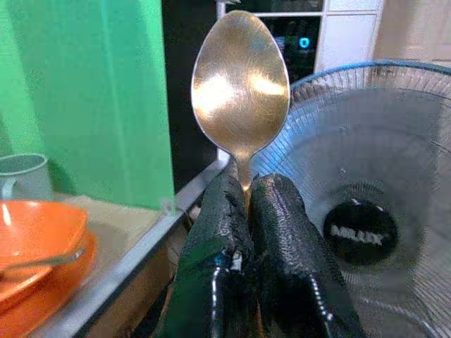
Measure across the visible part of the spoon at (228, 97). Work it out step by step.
Actual size ≈ 4.2 cm
Edges: (192, 81), (283, 123)
Apparent size = √((283 - 192)² + (123 - 81)²) = 100 px
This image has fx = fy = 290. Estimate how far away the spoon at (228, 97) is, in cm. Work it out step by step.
Distance from the camera = focal length × actual size / apparent size = 290 × 4.2 / 100 = 12.2 cm
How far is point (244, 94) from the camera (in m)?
0.12
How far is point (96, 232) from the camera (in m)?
0.40
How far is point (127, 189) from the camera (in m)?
0.43
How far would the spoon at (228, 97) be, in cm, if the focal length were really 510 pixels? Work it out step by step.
Distance from the camera = focal length × actual size / apparent size = 510 × 4.2 / 100 = 21.4 cm
